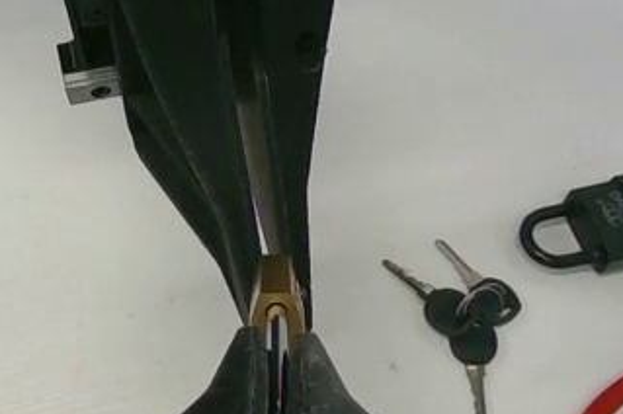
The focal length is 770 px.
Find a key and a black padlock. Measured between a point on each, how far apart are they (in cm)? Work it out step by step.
Key: pixel (442, 301), depth ~ 42.3 cm
Black padlock: pixel (620, 219), depth ~ 44.6 cm
Gap in the image plane ~ 11.9 cm
Depth gap = 44.6 - 42.3 = 2.3 cm
Straight-line distance = sqrt(gap in the image plane**2 + depth gap**2) = sqrt(11.9**2 + 2.3**2) = 12.1 cm
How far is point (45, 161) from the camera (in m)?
0.456
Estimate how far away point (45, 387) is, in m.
0.383
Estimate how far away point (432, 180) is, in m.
0.479
